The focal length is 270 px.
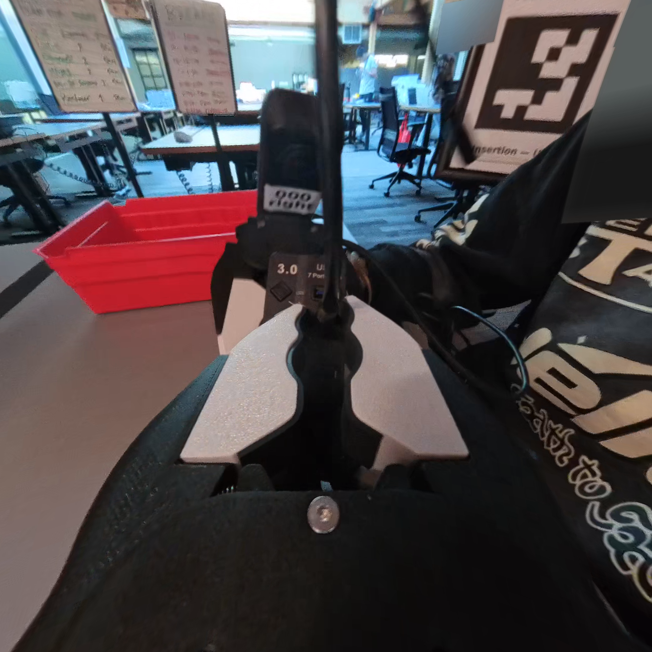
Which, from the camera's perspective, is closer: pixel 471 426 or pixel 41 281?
pixel 471 426

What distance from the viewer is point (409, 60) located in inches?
194.25

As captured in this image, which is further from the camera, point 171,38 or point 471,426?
point 171,38

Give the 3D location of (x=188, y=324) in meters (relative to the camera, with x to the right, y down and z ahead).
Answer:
(-0.188, -0.003, 0.373)

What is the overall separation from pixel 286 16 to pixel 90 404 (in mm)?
6794

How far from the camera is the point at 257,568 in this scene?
0.043 metres

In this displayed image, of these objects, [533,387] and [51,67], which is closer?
[533,387]

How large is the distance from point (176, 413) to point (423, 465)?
0.207 ft

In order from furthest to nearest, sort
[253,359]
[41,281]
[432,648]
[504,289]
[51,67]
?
[51,67]
[41,281]
[504,289]
[253,359]
[432,648]

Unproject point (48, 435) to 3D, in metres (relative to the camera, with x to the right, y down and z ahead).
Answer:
(-0.254, 0.100, 0.250)

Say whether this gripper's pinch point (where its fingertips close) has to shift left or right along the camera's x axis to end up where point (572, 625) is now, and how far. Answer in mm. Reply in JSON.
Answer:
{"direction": "right", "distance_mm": 35}

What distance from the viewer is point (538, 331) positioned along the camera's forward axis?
0.878 feet

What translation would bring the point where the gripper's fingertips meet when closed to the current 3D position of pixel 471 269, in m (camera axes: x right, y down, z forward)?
(0.175, -0.058, 0.184)

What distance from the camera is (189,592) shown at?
4.1 centimetres

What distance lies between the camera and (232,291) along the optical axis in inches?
6.85

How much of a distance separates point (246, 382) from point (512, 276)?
32.3cm

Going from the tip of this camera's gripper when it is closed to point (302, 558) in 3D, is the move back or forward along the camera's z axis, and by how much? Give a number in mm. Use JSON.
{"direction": "back", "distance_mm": 99}

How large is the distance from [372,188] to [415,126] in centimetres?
77.6

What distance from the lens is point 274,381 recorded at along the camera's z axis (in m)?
0.083

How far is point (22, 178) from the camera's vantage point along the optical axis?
2322mm

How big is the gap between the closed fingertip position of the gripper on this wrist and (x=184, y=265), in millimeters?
298

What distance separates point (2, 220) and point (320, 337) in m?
4.323

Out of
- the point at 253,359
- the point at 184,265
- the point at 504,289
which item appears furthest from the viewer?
the point at 184,265

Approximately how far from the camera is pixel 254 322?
0.166 m

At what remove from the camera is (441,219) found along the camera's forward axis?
2.409 m

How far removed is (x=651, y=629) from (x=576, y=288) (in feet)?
0.753

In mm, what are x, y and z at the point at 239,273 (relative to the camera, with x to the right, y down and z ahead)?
(-57, -35, 182)
